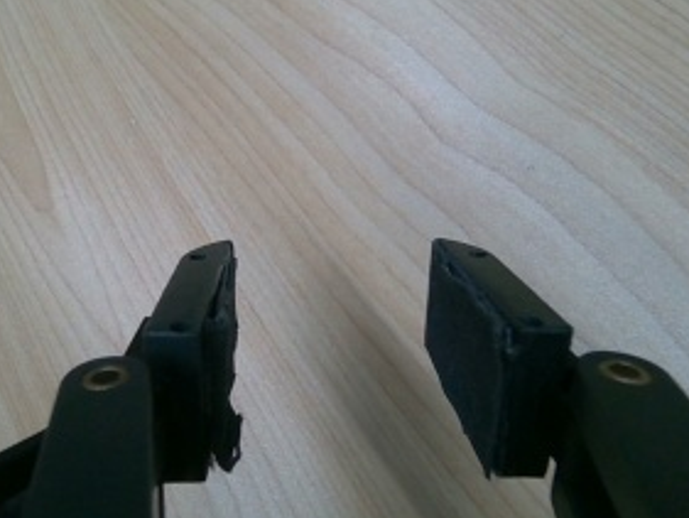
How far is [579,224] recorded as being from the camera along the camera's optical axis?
0.144 metres

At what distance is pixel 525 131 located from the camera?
0.152m

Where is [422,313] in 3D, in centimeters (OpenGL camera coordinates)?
(2.0, -1.4, -14.1)

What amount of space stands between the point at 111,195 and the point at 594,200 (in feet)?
0.450

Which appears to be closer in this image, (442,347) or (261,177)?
(442,347)

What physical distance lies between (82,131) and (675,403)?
169 mm

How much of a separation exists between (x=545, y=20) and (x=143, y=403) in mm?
155

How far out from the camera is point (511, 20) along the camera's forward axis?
161 mm

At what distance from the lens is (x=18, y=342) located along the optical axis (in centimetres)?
14.9

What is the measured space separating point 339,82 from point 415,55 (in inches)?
0.94

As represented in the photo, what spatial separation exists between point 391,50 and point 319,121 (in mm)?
31

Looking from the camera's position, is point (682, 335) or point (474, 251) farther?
point (682, 335)

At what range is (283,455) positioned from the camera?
0.135 m

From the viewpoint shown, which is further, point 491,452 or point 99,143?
point 99,143

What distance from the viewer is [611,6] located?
6.26 inches

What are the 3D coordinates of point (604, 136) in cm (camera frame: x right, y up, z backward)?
(6.9, 3.3, -14.9)

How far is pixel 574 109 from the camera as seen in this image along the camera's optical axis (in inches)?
5.98

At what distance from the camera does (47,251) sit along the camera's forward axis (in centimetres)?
15.5

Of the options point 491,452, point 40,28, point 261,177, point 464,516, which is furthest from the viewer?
point 40,28

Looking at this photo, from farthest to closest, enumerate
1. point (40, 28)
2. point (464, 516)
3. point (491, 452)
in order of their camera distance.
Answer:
point (40, 28), point (464, 516), point (491, 452)

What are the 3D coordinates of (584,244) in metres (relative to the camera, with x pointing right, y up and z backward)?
(0.060, 0.004, -0.142)

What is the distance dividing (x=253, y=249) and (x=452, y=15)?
0.303 ft

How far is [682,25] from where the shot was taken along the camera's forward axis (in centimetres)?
15.5
